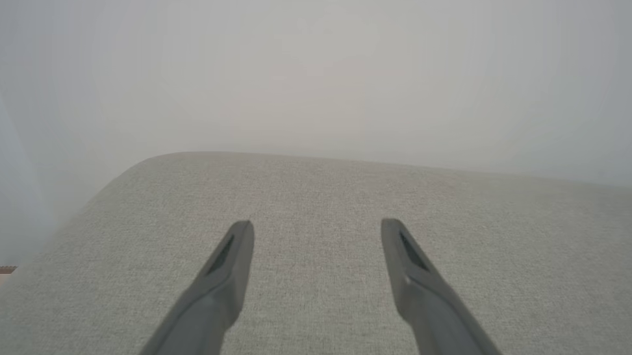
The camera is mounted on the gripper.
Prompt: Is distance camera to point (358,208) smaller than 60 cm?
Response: Yes

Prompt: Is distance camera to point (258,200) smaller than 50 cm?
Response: Yes

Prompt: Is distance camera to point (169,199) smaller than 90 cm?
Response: Yes

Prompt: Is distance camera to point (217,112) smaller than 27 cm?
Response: No

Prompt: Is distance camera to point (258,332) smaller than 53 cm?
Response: Yes

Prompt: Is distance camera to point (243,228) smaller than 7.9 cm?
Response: No

